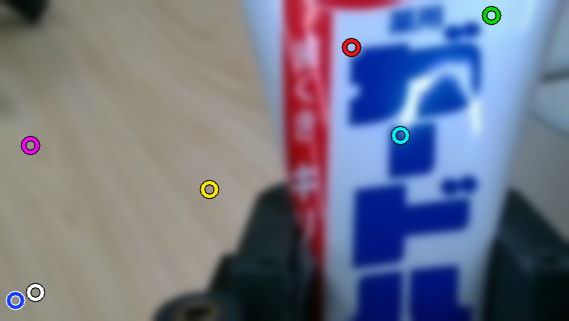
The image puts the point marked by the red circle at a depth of 7.3 cm.
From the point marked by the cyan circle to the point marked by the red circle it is 1.4 cm.
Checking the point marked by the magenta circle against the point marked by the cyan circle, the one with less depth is the point marked by the cyan circle.
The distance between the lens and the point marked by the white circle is 24.9 cm.
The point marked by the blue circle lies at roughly 24.7 cm from the camera.
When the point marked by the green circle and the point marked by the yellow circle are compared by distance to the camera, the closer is the point marked by the green circle.
